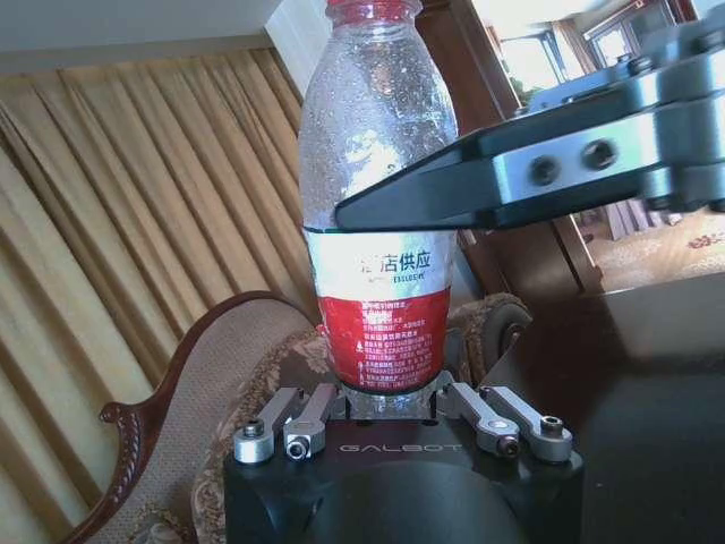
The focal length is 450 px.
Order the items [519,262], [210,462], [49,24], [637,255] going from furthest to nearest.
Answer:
[637,255]
[519,262]
[49,24]
[210,462]

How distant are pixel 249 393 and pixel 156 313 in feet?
3.00

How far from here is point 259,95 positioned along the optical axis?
2.77m

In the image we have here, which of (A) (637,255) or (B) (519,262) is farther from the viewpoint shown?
(A) (637,255)

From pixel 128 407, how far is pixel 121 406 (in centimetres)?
2.1

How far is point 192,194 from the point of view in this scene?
233.3cm

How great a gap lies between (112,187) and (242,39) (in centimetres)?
119.2

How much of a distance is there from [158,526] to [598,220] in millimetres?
4159

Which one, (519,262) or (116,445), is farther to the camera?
(519,262)

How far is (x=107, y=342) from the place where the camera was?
1.86m

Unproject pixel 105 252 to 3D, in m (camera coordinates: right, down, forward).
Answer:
(-1.161, -0.117, 1.995)

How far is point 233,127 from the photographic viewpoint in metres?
2.59

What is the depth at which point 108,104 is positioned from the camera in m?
2.17

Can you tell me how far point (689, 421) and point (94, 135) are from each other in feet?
8.00

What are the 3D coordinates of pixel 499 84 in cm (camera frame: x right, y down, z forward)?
(67.8, -97.3, 222.8)

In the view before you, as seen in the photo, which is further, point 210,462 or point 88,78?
point 88,78

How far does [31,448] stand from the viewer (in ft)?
5.45

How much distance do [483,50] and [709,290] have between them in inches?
79.08

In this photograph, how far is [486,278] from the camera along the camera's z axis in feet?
7.00

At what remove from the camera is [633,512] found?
0.37 m

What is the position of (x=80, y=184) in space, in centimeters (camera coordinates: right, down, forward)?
(-127.5, -42.4, 199.6)

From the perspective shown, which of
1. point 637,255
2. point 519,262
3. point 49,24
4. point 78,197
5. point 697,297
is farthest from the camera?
point 637,255

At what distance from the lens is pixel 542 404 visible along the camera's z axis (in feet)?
1.89
